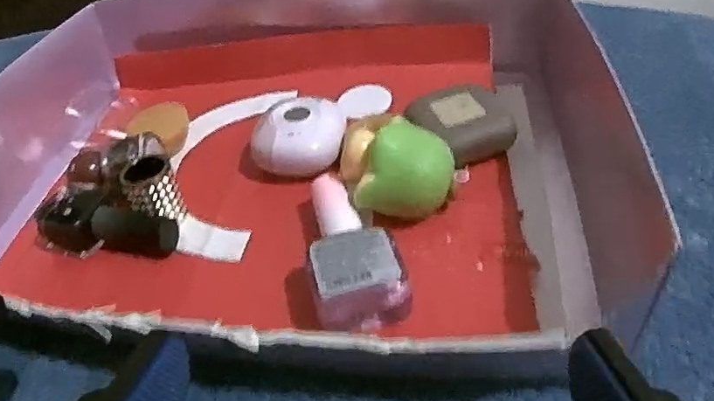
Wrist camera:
Left/right direction to push the pink bottle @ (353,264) to the box @ (591,204): right.
Horizontal move in the image needed to bring the green toy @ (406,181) to the box @ (591,204): right.
Vertical direction of the pink bottle from the green toy in the frame: down
